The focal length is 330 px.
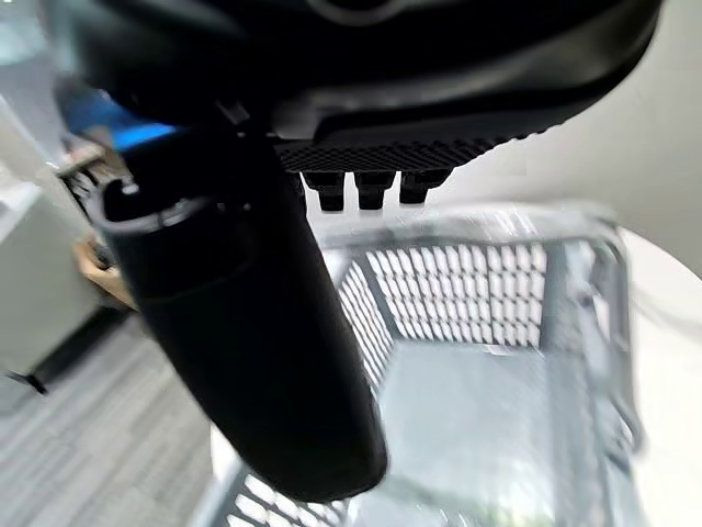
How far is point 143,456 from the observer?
3.603 ft

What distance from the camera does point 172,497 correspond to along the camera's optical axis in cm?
93.4

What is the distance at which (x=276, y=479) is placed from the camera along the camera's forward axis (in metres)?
0.061

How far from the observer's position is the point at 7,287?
135.2cm

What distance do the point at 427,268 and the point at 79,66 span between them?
38.3 centimetres

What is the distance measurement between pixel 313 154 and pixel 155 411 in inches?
59.02

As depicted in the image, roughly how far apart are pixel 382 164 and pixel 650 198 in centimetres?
83.6

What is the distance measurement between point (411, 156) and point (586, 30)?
3.9cm

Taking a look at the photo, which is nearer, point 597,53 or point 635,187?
point 597,53

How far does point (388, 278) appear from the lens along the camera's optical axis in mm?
432

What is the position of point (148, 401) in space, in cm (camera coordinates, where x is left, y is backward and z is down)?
(80.4, -131.5, 50.5)

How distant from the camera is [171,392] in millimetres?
1303

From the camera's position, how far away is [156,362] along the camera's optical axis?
152.5 centimetres

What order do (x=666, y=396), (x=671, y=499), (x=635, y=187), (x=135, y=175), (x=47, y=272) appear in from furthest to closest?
(x=47, y=272), (x=635, y=187), (x=666, y=396), (x=671, y=499), (x=135, y=175)

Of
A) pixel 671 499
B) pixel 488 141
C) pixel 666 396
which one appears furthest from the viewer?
pixel 666 396

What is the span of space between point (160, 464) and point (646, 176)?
1.471 m

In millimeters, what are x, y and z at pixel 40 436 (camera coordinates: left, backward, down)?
(1359, -1424, 708)

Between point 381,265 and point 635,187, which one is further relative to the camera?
point 635,187

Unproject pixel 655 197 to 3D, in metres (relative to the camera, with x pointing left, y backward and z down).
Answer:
(-0.606, -0.654, -0.154)

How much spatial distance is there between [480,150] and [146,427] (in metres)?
1.489

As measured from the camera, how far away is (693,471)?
299mm

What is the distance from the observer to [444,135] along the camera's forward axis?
6.2cm

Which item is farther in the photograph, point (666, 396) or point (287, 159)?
point (666, 396)
